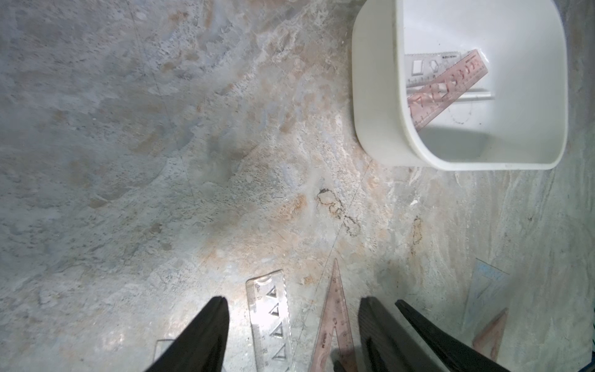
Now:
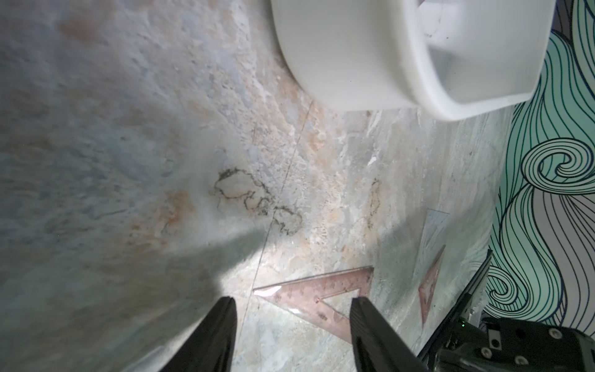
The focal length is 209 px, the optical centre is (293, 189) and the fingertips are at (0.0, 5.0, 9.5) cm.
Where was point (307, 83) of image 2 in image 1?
[369, 150]
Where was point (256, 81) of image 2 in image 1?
[342, 148]
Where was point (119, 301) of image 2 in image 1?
[271, 238]
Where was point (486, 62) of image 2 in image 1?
[516, 141]
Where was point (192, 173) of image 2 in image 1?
[309, 187]
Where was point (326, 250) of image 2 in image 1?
[376, 258]
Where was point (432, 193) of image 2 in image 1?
[480, 245]
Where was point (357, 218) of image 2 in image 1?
[401, 242]
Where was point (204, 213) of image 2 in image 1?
[310, 208]
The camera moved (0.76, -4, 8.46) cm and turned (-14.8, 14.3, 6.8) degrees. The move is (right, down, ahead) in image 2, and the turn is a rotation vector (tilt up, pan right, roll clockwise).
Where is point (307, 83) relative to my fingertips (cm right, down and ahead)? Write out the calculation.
Match in image 1: (369, 150)
Lens distortion: small
Without the rotation = (369, 150) rotated by (14.8, -14.3, -6.8) degrees = (309, 88)
Parallax in y = 88 - 83 = 5 px, too small to triangulate
Depth ≈ 9.7 cm
Right of the camera ≈ 0.7 cm
Down from the camera ≈ -4.6 cm
From the fingertips = (right, down, depth) - fingertips = (0.7, -4.6, 9.7) - (0.0, 5.0, 9.5) = (0.7, -9.6, 0.2) cm
Would the fingertips close on that exact spot? no
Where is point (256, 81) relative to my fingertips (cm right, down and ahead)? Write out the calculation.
Match in image 1: (342, 148)
Lens distortion: small
Without the rotation = (342, 148) rotated by (14.8, -14.3, -6.8) degrees = (282, 86)
Parallax in x = 282 - 256 = 26 px
Pixels from centre = 282 - 293 = -11 px
Depth = (focal length · move right - pixels from centre · move ahead) / parallax = (209 · 0.76 - (-11) · 8.46) / 26 = (158.84 - (-93.06)) / 26 = 251.9 / 26 = 9.7 cm
Right of the camera ≈ -1.7 cm
Down from the camera ≈ -4.7 cm
From the fingertips = (right, down, depth) - fingertips = (-1.7, -4.7, 9.7) - (0.0, 5.0, 9.5) = (-1.7, -9.7, 0.2) cm
Would the fingertips close on that exact spot? no
